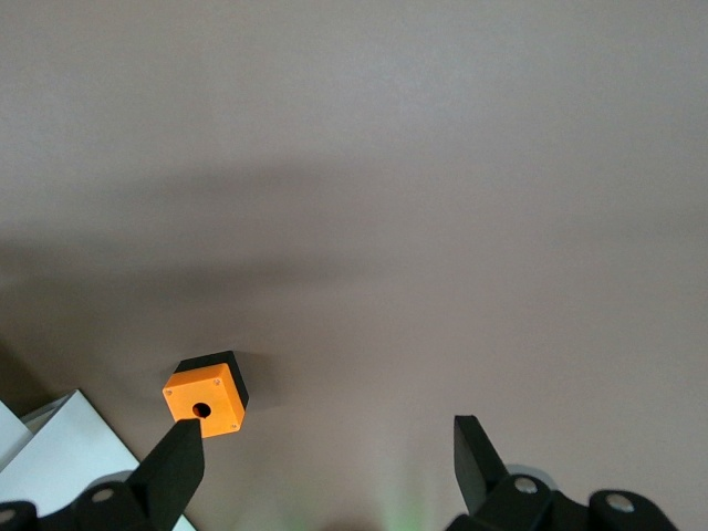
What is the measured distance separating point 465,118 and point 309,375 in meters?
0.37

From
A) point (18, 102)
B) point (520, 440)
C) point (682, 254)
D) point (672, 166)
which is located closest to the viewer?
point (18, 102)

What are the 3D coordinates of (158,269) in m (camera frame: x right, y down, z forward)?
(-0.238, 0.003, 0.512)

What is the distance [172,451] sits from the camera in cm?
12.5

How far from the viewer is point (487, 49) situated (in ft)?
1.47

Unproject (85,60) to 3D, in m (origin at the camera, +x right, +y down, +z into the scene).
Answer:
(-0.280, -0.214, 0.437)

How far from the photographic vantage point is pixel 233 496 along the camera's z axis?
24.72 inches

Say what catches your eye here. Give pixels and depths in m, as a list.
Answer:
- orange box (207,395): 0.501 m

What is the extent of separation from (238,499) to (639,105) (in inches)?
29.00

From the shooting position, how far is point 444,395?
0.59 meters

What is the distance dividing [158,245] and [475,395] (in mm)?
454

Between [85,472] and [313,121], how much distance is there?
49.2 centimetres

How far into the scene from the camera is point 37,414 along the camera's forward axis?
1.802 feet

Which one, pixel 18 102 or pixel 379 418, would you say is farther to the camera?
pixel 379 418

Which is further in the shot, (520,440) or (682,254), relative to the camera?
(520,440)

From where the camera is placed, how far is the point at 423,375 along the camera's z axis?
57.5 centimetres

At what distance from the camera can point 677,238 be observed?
20.68 inches

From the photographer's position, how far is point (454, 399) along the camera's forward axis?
0.59m
